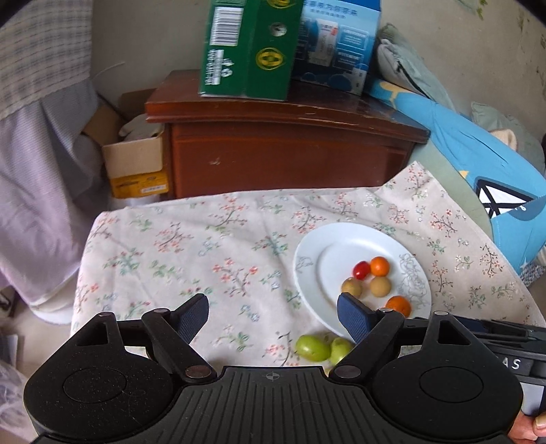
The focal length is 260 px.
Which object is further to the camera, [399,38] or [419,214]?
[399,38]

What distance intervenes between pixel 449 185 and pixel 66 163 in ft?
2.280

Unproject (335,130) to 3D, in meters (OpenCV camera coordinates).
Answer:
(0.097, -0.166, 0.369)

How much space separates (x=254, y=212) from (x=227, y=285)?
13.3 cm

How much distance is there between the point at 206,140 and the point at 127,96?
0.469m

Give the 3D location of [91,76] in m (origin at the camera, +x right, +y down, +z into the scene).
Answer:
(-0.505, -0.442, 0.462)

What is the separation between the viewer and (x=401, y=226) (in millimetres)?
436

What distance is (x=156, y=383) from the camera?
0.052 meters

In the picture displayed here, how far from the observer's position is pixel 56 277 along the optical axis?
0.395m

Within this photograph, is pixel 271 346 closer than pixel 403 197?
Yes

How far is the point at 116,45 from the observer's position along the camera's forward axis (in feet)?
1.443

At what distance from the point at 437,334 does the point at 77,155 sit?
523 mm

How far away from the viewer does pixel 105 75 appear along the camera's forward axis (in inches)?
19.11

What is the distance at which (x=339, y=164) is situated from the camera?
1.394 ft

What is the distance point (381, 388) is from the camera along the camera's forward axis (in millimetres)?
51

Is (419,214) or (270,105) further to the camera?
(419,214)

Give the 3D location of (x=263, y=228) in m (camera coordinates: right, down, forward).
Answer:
(-0.015, -0.011, 0.374)

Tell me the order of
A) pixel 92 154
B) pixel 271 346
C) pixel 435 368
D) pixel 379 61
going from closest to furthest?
1. pixel 435 368
2. pixel 271 346
3. pixel 92 154
4. pixel 379 61

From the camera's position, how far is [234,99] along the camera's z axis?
0.954 feet

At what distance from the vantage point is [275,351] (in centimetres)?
24.3

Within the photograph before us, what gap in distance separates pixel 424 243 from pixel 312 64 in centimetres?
45.6

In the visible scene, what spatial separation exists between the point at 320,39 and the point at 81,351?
0.637 meters

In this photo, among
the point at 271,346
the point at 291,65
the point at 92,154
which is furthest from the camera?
the point at 92,154
